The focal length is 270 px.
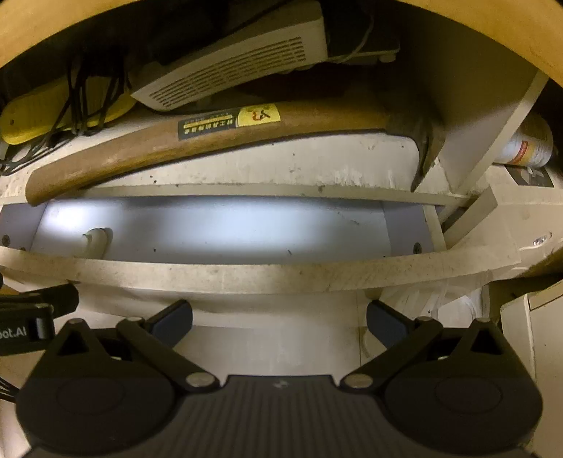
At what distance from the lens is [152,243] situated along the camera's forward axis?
0.792ft

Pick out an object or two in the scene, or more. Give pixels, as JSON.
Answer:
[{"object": "can", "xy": [526, 144]}]

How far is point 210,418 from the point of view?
4.2cm

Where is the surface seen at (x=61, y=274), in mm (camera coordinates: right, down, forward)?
(-122, 24, 112)

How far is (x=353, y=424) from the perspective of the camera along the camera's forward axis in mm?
40

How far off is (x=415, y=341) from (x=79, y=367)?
95 mm

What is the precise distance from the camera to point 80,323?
0.223 ft

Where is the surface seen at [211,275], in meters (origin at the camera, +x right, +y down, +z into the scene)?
(-0.031, 0.020, 0.114)

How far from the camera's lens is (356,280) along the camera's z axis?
11.3 centimetres

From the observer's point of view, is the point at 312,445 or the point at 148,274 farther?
the point at 148,274

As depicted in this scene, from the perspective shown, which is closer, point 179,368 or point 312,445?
point 312,445

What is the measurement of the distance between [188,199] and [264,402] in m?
0.243

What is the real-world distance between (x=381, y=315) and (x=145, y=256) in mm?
216

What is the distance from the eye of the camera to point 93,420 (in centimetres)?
3.3

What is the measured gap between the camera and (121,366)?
5.3cm

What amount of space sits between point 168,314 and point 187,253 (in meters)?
0.143

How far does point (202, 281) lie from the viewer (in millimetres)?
113

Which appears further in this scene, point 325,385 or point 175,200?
point 175,200
